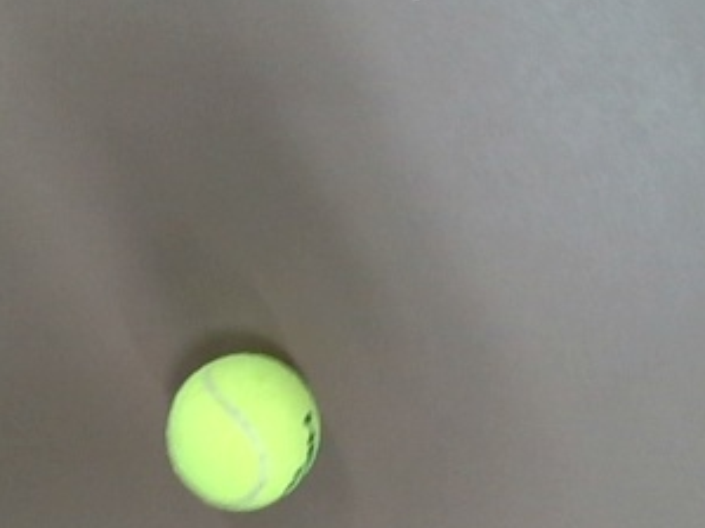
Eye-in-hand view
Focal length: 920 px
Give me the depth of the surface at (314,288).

16.2 in

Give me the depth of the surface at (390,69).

15.2 in

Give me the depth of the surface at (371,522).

17.2 in

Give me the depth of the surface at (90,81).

15.7 in

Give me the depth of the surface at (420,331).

16.2 in

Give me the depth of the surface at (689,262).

15.6 in

